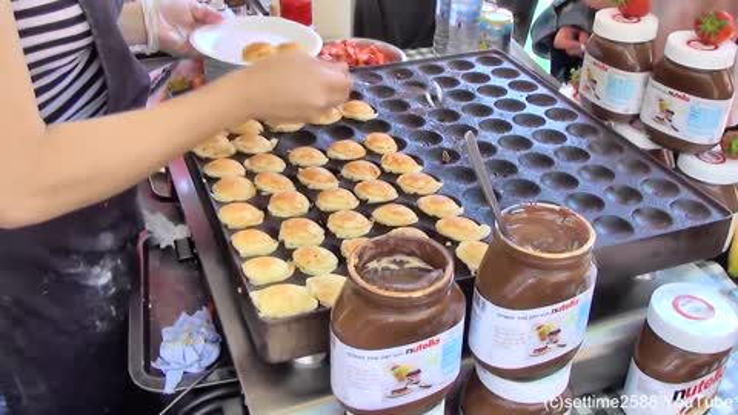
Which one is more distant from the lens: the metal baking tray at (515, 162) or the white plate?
The white plate is deeper.
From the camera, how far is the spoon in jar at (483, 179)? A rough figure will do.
About 4 ft.
